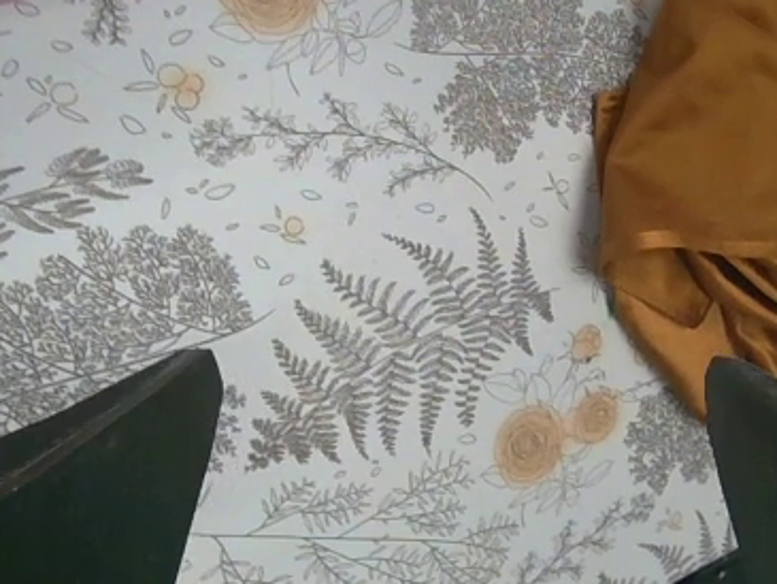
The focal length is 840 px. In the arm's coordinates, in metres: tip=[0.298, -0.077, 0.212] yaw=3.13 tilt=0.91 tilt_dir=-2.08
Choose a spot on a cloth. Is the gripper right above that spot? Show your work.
Cloth: pixel (773, 141)
Going straight down, the gripper lands at: (193, 271)
Offset right in the image ≈ 0.271 m
Offset up in the image ≈ 0.054 m
Image right, in the arm's axes = (cos(yaw), sin(yaw)) = (cos(3.13), sin(3.13)) = (-1.000, 0.012)
Image up, in the arm's axes = (-sin(yaw), cos(yaw)) = (-0.012, -1.000)
Move = offset right × image right + offset up × image up = 0.271 × (-1.000, 0.012) + 0.054 × (-0.012, -1.000) = (-0.272, -0.051) m
Target = tip + move = (0.298, -0.077) + (-0.272, -0.051) = (0.026, -0.128) m
Length of the move = √((-0.272)² + (-0.051)²) = 0.277 m
Lined up (within 0.02 m)? 0.277 ≥ 0.02, so no
